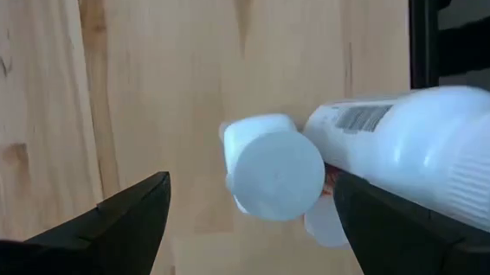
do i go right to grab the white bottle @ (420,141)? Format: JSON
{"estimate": true}
